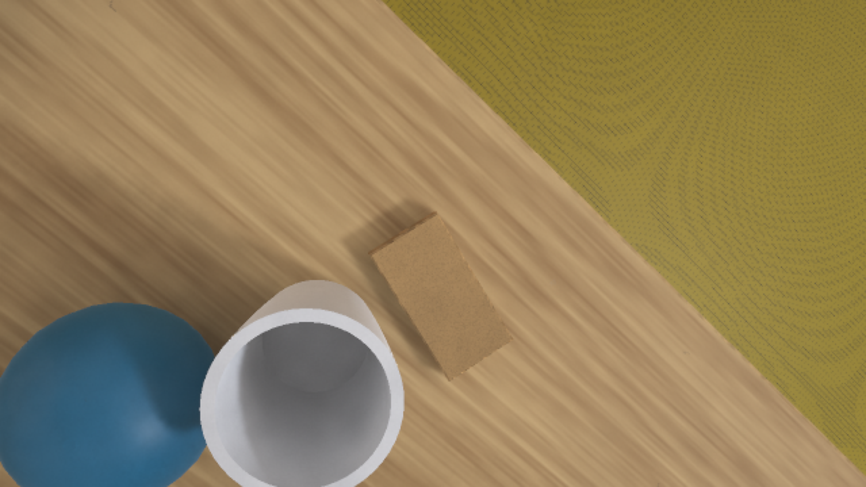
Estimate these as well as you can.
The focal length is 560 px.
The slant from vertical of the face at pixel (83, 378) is 55°.
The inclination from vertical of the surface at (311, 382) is 90°.
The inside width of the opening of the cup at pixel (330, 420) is 5 centimetres.
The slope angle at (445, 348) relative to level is 0°.
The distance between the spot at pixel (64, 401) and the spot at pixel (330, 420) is 8 centimetres.
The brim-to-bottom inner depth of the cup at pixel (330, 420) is 7 centimetres.
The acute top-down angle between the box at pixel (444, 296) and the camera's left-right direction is 59°.
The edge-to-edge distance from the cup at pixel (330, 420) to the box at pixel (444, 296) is 1 centimetre.
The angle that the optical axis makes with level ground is 79°.
